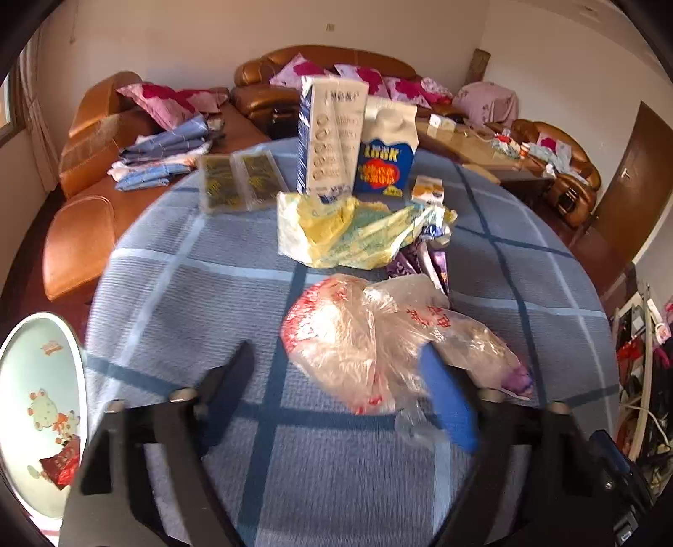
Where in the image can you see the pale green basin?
[38, 404]

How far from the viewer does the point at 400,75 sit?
6.752 feet

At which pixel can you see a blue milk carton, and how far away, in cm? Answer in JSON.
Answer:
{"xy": [385, 155], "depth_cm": 26.1}

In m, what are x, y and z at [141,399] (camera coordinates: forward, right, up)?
(0.108, -0.115, -0.072)

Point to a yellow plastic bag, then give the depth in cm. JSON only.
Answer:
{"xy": [348, 232], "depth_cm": 16.4}

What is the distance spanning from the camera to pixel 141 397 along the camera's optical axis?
109 mm

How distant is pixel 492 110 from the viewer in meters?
2.346

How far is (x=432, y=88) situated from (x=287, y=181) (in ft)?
9.005

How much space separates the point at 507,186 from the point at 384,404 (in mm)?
1207

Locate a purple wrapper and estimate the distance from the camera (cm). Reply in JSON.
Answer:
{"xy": [425, 261], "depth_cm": 17.3}

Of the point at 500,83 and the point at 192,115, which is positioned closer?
the point at 192,115

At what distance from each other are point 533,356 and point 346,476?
179 millimetres

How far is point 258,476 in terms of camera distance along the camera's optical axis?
0.328ft

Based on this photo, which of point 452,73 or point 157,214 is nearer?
point 157,214

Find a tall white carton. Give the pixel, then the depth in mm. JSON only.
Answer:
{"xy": [330, 134], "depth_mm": 212}

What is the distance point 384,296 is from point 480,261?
171 millimetres

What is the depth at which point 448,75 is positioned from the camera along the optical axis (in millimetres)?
2511

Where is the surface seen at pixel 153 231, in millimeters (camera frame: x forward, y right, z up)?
(197, -172, 43)

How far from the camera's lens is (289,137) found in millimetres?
1571

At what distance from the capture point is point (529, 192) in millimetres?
1181

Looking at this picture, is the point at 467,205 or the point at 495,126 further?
the point at 495,126

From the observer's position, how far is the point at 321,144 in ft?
0.712

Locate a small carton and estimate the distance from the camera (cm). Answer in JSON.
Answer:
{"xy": [427, 192], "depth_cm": 27.5}
